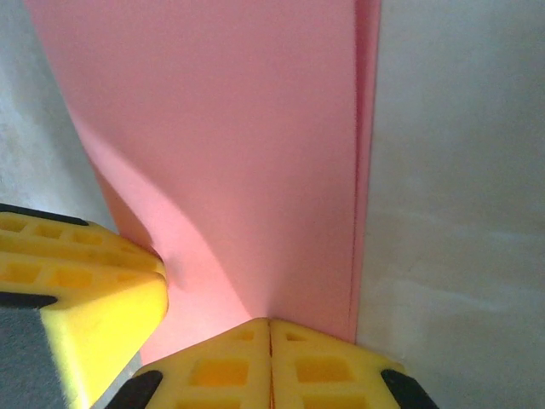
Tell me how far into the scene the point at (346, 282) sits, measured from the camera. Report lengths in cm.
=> 7.0 centimeters
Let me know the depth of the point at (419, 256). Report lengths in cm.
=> 5.8 centimeters
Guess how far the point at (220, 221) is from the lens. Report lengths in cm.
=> 9.1 centimeters
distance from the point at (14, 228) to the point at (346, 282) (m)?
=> 0.107 meters
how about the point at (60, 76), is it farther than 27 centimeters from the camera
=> No
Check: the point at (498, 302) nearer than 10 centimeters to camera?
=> Yes
